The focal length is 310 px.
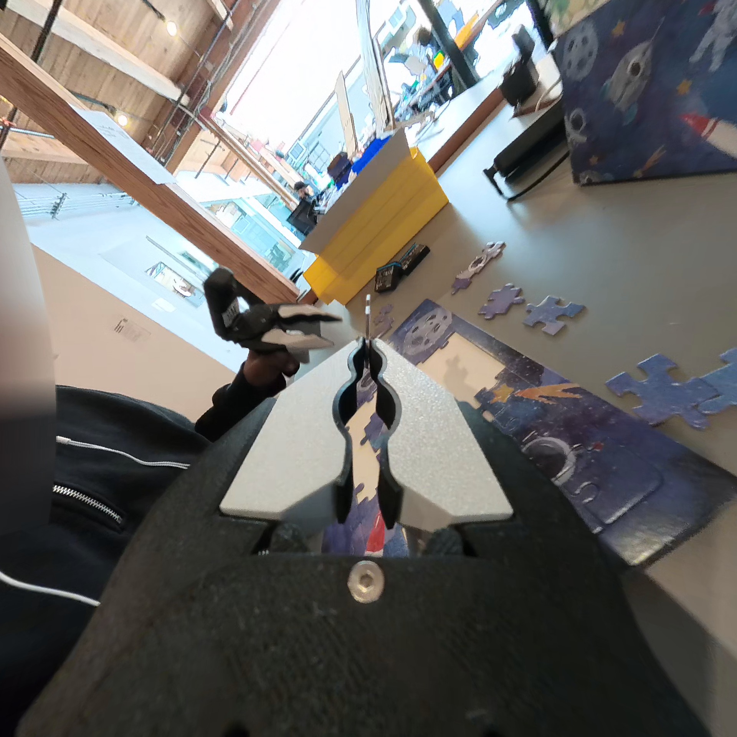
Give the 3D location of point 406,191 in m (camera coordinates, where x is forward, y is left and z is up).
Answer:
(0.502, -0.062, 0.288)

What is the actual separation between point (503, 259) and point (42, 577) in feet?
1.495

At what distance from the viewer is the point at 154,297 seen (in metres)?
3.991

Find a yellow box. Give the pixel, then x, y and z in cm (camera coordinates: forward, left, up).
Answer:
(379, 235), at (53.8, -1.8, 23.2)

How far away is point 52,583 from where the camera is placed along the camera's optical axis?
22.3 centimetres

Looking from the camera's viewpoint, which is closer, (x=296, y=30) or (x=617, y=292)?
(x=617, y=292)

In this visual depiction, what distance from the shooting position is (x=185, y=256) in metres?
4.926

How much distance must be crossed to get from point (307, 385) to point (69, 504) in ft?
1.007

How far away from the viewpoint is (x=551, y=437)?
16.8 cm

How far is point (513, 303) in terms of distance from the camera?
0.839ft

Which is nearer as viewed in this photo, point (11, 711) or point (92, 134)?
point (11, 711)

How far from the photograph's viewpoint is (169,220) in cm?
172.1

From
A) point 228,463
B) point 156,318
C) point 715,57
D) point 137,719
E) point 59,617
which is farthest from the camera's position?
point 156,318

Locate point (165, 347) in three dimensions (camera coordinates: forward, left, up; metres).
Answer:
(3.846, 2.528, 0.260)

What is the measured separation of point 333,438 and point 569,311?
0.201 m

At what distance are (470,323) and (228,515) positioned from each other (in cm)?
26.0

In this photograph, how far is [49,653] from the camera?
0.199 metres

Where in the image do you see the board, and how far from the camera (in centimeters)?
[458, 362], 26.2 centimeters

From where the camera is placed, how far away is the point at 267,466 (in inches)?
2.89
